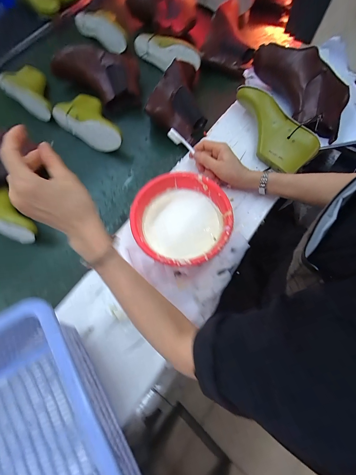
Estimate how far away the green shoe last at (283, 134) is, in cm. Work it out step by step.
Edge pixels: (237, 89), (314, 157)
Real size ≈ 24.8 cm
Apparent size = √((314 − 237)² + (157 − 89)²) = 103 px
Focal length ≈ 220 px
Depth = focal length × real size / apparent size = 220 × 24.8 / 103 = 53.0 cm
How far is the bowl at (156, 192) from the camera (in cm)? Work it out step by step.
Edge pixels: (129, 219), (233, 219)
Real size ≈ 21.3 cm
Apparent size = 233 − 129 = 104 px
Depth = focal length × real size / apparent size = 220 × 21.3 / 104 = 45.1 cm
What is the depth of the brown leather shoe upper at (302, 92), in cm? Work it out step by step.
Edge pixels: (258, 48), (336, 139)
Real size ≈ 29.8 cm
Apparent size = √((336 − 258)² + (139 − 48)²) = 120 px
Depth = focal length × real size / apparent size = 220 × 29.8 / 120 = 54.6 cm
